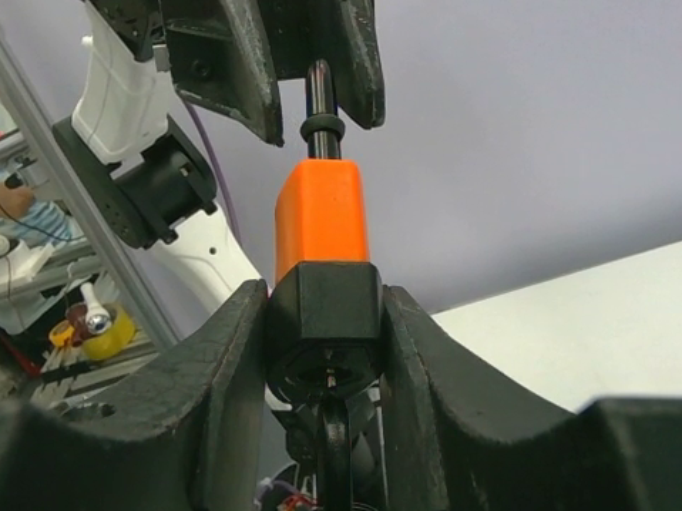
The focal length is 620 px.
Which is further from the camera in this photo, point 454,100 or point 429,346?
point 454,100

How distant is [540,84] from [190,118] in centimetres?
42.5

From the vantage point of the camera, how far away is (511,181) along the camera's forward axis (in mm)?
804

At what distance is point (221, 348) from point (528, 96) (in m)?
0.719

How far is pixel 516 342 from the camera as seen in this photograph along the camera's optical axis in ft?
2.480

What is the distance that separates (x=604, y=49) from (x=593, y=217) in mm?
227

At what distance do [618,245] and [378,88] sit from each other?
2.598 feet

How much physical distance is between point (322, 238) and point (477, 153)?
2.287 ft

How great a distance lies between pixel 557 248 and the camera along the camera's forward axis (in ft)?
2.820

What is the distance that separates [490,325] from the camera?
31.39 inches

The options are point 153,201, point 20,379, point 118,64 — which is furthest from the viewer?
point 20,379

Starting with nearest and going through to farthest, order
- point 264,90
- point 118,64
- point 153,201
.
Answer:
1. point 264,90
2. point 118,64
3. point 153,201

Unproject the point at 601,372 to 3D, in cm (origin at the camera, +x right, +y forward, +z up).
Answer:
(28.1, 67.5, -12.5)

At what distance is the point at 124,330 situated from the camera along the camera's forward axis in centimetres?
103.9

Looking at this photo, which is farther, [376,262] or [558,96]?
[376,262]

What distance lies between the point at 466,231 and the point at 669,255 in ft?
0.844

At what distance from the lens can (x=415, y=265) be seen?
2.855 ft

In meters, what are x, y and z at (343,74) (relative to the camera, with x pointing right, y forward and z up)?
(0.001, 0.174, 0.052)

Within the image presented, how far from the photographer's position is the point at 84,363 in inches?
41.27

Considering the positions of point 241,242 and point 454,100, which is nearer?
point 454,100

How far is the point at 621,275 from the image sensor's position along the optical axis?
0.790 m

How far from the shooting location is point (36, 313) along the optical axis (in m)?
1.467

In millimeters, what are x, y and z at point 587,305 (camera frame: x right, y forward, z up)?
(304, 766, -61)
